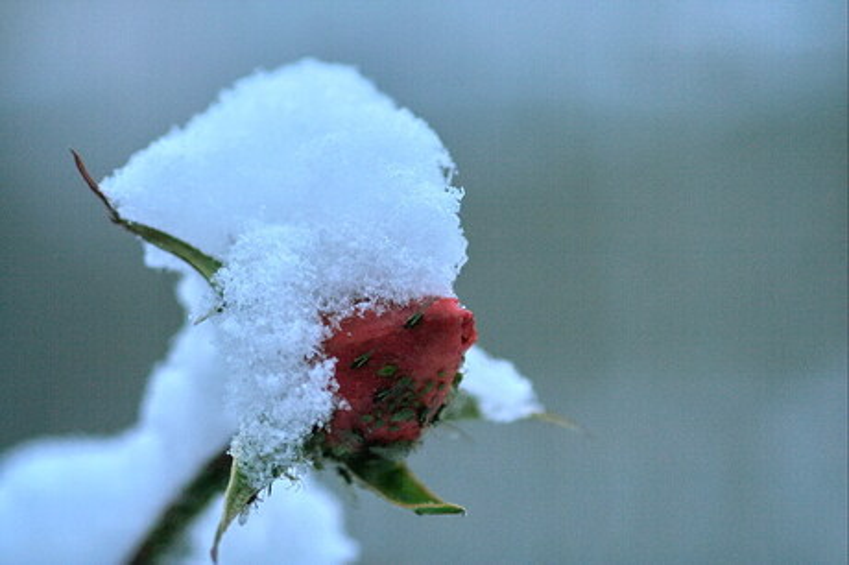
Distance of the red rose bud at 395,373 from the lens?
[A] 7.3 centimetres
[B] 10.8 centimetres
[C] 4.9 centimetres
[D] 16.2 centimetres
D
